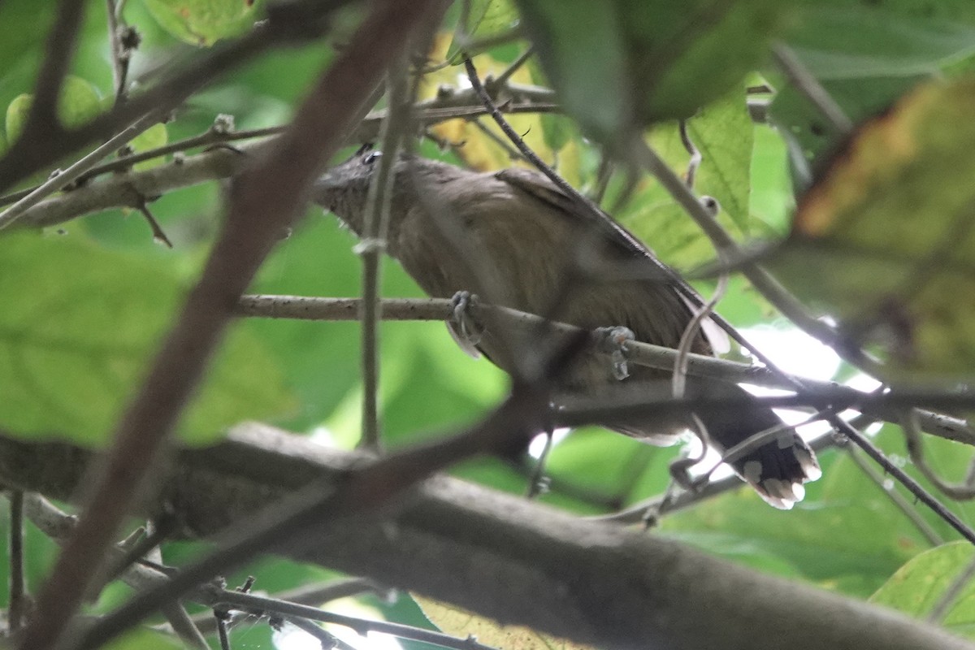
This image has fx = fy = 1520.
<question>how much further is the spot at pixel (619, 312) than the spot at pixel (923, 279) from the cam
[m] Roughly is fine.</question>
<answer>0.21</answer>
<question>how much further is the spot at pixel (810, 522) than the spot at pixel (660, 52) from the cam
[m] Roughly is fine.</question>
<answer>0.15</answer>
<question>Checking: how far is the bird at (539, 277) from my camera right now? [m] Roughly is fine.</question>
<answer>0.37</answer>
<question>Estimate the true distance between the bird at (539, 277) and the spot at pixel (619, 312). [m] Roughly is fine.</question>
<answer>0.03</answer>
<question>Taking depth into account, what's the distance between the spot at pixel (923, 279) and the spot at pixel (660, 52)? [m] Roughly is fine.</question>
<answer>0.04</answer>
